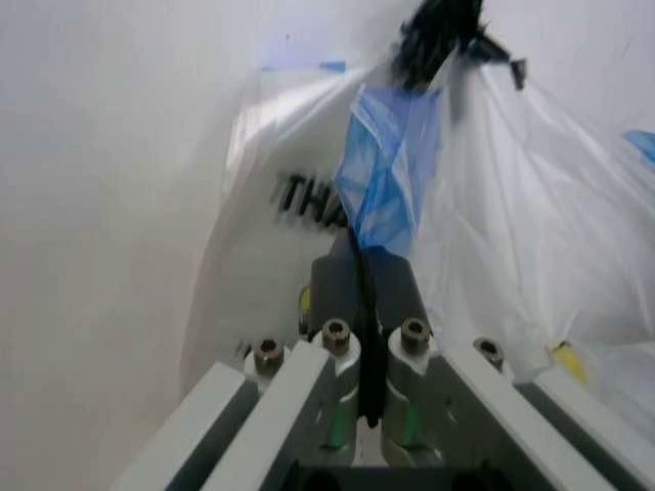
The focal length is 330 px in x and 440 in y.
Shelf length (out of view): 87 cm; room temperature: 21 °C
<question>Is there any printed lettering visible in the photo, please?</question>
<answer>Yes, there is some dark printed lettering visible.</answer>
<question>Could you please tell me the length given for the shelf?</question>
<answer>87 cm</answer>
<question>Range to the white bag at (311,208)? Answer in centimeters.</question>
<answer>It's roughly 32.2 cm from the lens.</answer>
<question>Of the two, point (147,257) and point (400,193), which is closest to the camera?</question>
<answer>The nearer one is point (400,193).</answer>
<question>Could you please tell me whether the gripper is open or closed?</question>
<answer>Nearly or fully closed</answer>
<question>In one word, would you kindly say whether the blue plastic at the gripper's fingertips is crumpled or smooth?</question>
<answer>Crumpled</answer>
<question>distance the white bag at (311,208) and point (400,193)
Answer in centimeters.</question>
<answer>Looks like 20.1 cm.</answer>
